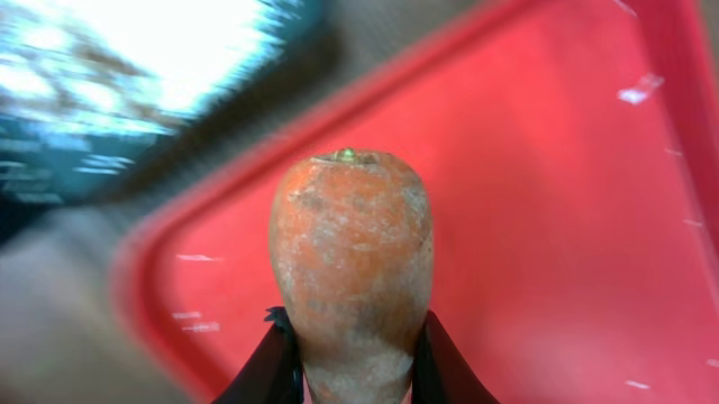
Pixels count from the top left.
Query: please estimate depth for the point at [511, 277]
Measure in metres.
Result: 0.211 metres
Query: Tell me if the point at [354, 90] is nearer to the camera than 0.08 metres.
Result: No
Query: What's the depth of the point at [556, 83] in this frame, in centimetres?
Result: 18.3 centimetres
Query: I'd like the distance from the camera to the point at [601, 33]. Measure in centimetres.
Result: 17.8 centimetres
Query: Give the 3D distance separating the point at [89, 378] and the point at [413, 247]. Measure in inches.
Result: 8.9 inches
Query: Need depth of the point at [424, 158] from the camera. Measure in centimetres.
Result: 18.6 centimetres
